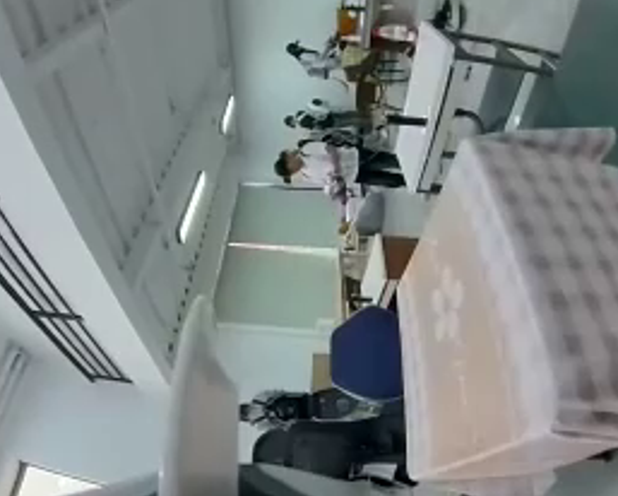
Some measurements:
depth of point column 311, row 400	3.07 m
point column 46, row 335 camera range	3.12 m
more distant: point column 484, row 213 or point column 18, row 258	point column 18, row 258
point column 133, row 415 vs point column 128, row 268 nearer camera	point column 128, row 268
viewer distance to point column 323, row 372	4.24 m
